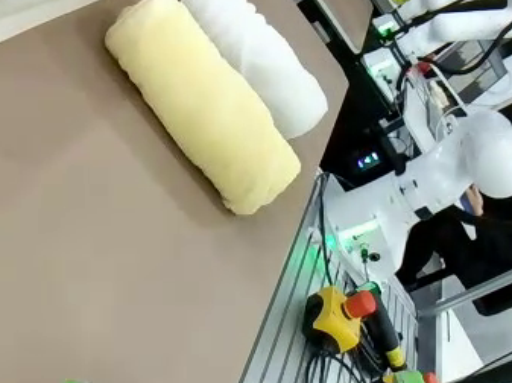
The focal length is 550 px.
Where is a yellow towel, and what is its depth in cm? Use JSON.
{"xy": [213, 114], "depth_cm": 46.2}
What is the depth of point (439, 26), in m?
1.98
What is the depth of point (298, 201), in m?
0.65
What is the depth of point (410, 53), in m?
2.08
